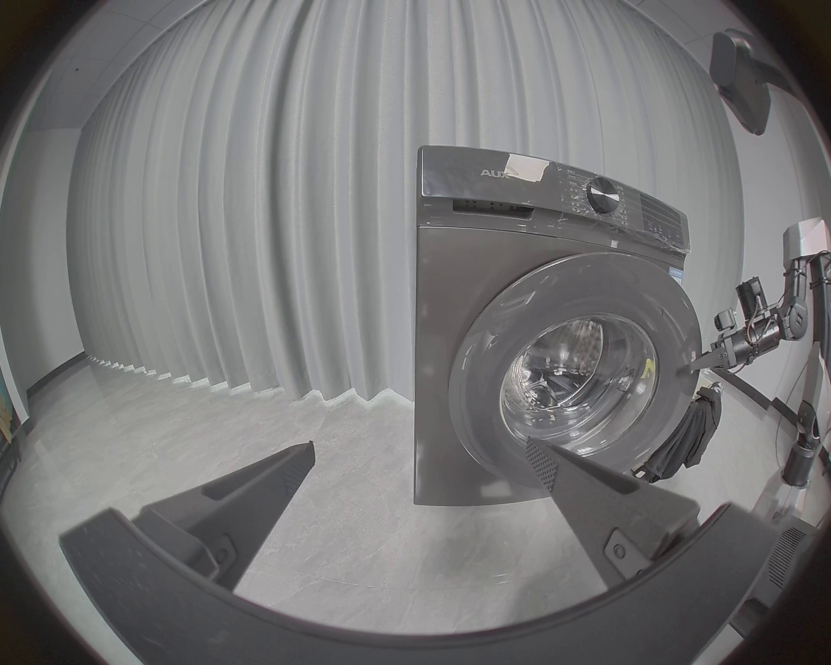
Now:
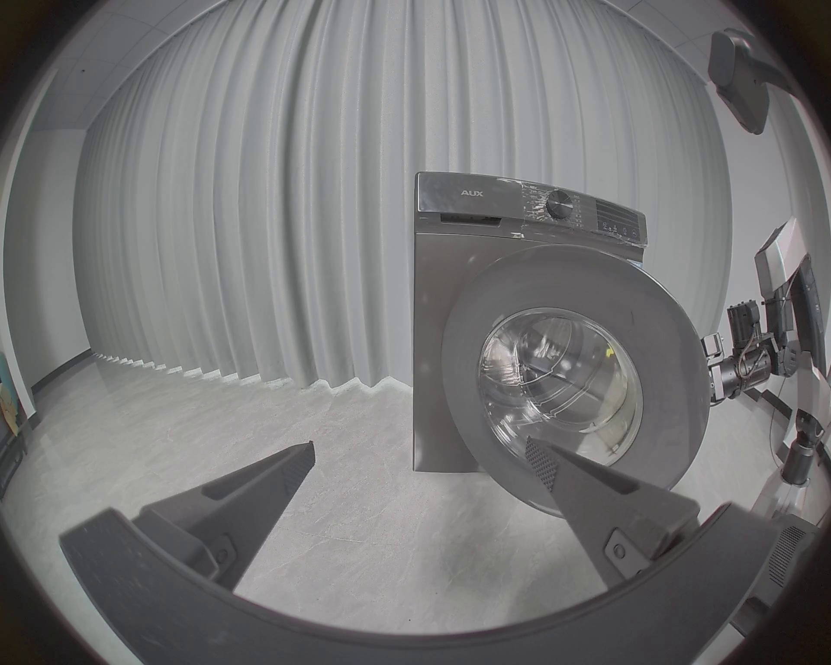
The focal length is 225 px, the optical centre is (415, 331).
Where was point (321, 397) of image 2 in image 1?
[314, 411]
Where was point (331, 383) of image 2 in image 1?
[325, 395]
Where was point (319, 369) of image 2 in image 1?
[312, 379]
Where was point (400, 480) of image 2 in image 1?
[399, 514]
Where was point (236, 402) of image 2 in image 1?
[224, 415]
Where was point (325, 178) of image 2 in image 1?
[316, 168]
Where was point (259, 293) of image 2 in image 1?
[246, 297]
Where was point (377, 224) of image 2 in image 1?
[374, 219]
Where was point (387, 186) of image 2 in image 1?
[385, 177]
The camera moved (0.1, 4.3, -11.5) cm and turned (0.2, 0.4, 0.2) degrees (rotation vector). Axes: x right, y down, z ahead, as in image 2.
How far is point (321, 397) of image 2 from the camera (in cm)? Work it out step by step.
Same point in image 1: (314, 411)
Lens distortion: too large to triangulate
Depth by eye ~ 106.2 cm
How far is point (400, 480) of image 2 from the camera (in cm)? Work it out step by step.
Same point in image 1: (399, 514)
Lens distortion: too large to triangulate
Depth by eye ~ 65.5 cm
